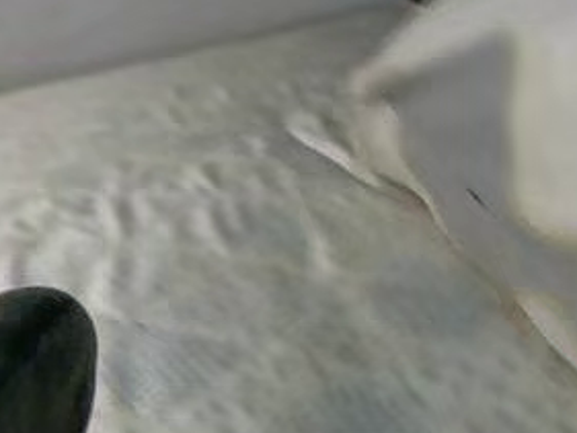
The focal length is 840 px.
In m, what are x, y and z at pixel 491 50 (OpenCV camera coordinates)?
(0.101, -0.082, 0.421)

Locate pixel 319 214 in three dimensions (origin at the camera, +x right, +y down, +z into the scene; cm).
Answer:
(2.2, -0.1, 61.2)

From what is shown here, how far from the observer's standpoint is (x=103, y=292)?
21.65 inches

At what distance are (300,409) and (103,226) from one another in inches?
13.26

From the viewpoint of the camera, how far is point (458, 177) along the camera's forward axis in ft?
1.487

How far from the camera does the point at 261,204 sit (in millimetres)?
656

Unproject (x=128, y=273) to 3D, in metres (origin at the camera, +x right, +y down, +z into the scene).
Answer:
(-0.109, 0.040, 0.574)

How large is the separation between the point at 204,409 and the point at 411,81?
0.775ft

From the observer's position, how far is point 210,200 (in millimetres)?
682

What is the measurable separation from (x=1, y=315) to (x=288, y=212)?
53.9 centimetres

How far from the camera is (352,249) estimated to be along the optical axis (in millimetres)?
545

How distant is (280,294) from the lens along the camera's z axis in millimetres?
500

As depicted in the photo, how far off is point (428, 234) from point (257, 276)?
4.50 inches

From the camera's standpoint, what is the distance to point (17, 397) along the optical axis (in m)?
0.076

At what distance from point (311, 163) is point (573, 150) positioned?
1.345 feet

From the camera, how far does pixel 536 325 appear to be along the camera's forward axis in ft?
1.286

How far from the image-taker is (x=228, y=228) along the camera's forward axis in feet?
2.024

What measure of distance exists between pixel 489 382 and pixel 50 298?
12.27 inches
